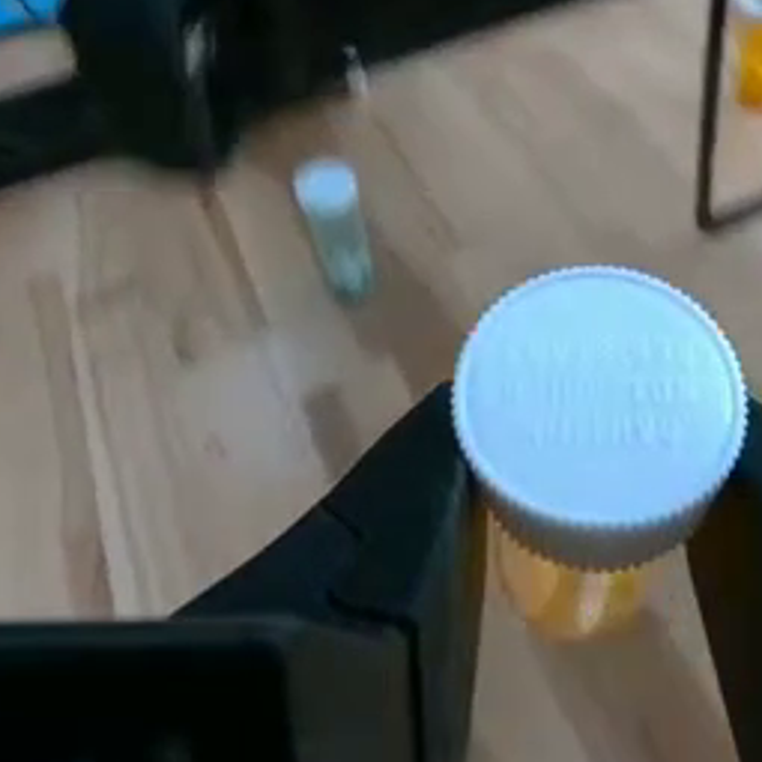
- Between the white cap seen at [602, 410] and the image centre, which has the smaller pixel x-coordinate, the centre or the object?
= the centre
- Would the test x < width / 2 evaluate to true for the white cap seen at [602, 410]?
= no
